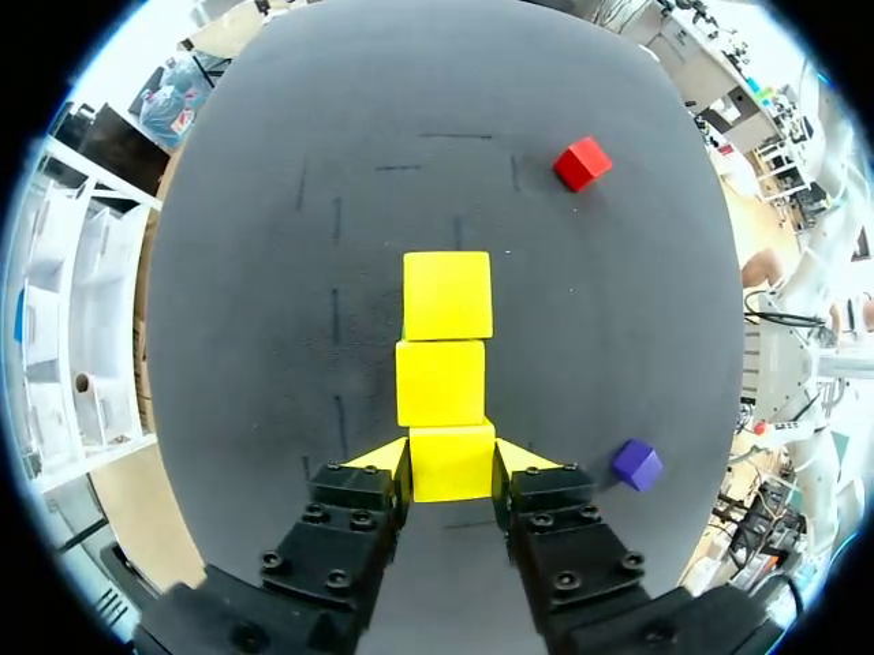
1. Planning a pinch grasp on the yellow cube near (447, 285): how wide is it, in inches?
1.2 inches
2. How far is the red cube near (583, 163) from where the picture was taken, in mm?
167 millimeters
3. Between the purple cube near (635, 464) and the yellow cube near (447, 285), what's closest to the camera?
The yellow cube
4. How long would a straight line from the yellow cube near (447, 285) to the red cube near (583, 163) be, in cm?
16.2 centimeters
